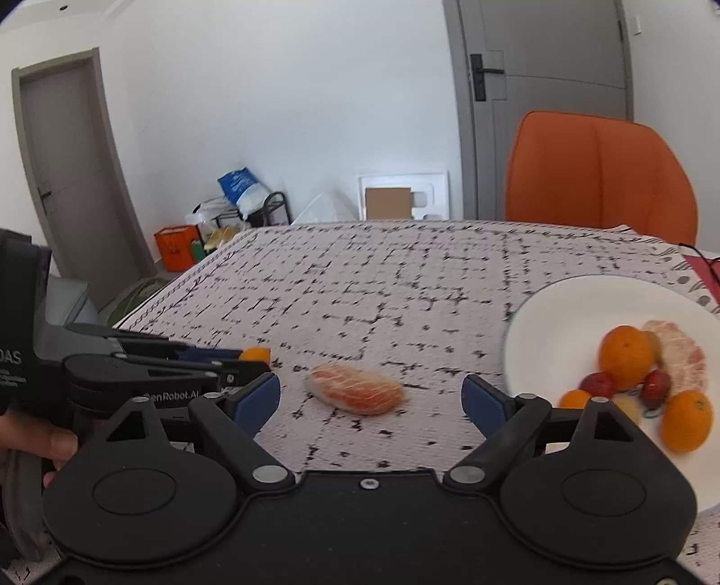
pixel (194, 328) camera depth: 0.310 m
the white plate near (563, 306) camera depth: 0.221 m
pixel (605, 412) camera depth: 0.071 m
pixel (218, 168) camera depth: 1.917 m
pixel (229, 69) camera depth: 1.520 m
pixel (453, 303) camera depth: 0.289 m
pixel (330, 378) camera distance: 0.212 m
